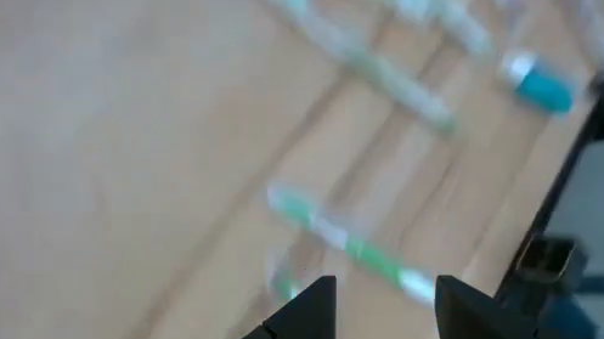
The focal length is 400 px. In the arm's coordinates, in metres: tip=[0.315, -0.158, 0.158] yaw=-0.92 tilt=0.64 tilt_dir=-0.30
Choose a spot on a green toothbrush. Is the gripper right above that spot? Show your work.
Green toothbrush: pixel (351, 246)
Going straight down, the gripper lands at: (232, 252)
Error right in the picture ≈ 0.085 m
Error up in the picture ≈ 0.002 m
Picture right, in the arm's axes = (cos(yaw), sin(yaw)) = (cos(-0.92), sin(-0.92)) = (0.606, -0.796)
Picture up, in the arm's axes = (-sin(yaw), cos(yaw)) = (0.796, 0.606)
Move = error right × picture right + error up × picture up = 0.085 × (0.606, -0.796) + 0.002 × (0.796, 0.606) = (0.053, -0.066) m
New position = tip + move = (0.315, -0.158) + (0.053, -0.066) = (0.368, -0.224) m
Length of the move = √(0.053² + (-0.066)²) = 0.085 m
Lined up (within 0.02 m)? 0.085 ≥ 0.02, so no
